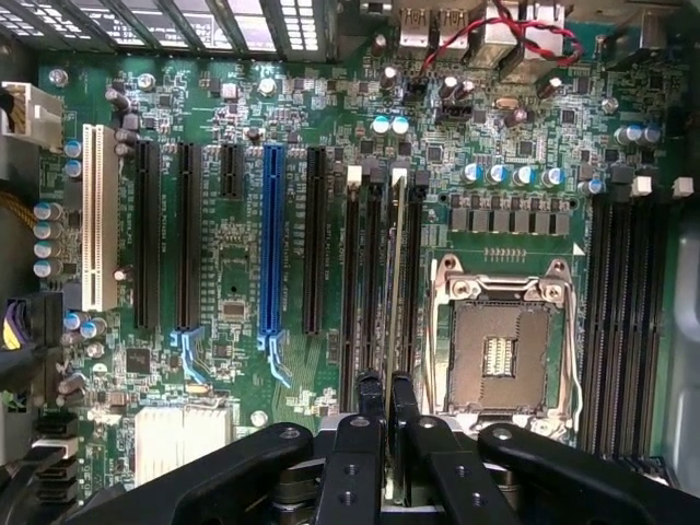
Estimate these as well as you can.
From this vantage point, how far off is the square metal processor socket at (497, 350), in inches? -> 8.6 in
how far apart the large green motherboard at (230, 284) and the square metal processor socket at (497, 350)
Measure in inches. -> 5.4 in
How far off is the surface at (663, 249) from whoever took this picture, in inches? -> 8.5 in
What's the distance to the large green motherboard at (230, 284) from the camera position, in inches? -> 8.4 in
